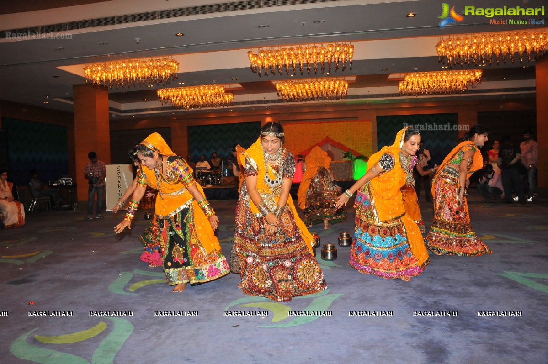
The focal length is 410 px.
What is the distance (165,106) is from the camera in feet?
55.1

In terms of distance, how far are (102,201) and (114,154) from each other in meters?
11.2

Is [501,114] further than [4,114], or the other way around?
[501,114]

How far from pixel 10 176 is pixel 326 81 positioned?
1113 cm

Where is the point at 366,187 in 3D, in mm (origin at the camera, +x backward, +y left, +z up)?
(-3971, -903, -58)

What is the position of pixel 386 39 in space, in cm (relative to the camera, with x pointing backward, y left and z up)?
(-967, -268, 339)

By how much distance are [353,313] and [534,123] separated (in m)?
17.4

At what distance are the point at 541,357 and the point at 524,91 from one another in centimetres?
1583

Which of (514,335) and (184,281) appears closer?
(514,335)

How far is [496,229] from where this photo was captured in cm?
624

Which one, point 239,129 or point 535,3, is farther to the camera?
point 239,129

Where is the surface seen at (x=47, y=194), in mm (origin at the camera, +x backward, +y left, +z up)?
(-12297, 6855, -388)

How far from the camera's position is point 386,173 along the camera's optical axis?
381 centimetres

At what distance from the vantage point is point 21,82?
11.0 m

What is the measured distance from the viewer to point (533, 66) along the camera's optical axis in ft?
39.7

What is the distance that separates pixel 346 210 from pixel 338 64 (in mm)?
3933

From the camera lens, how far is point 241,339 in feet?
8.62

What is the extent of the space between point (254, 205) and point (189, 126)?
16.1 meters

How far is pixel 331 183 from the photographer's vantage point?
6.90 metres

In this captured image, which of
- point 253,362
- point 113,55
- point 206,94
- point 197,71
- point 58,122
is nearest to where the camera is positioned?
point 253,362

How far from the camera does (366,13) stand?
6.72 m

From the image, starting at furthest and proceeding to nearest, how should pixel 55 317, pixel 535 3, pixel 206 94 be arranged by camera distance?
pixel 206 94 > pixel 535 3 > pixel 55 317

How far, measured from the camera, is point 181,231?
3.67 meters
